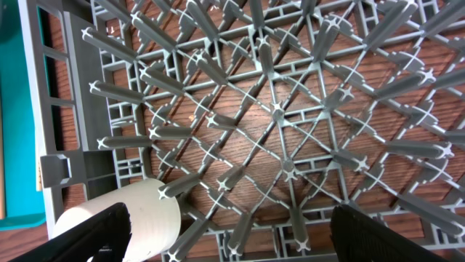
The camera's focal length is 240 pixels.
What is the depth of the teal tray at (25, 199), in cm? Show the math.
Real span ≈ 26.7 cm
Edge pixels: (22, 41), (22, 228)
Span in pixels = 228 − 41 = 187 px
Distance from the camera = focal length × real span ÷ span in pixels = 240 × 26.7 ÷ 187 = 34.3 cm
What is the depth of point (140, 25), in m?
0.213
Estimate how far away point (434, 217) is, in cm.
17.5
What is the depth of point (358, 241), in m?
0.076
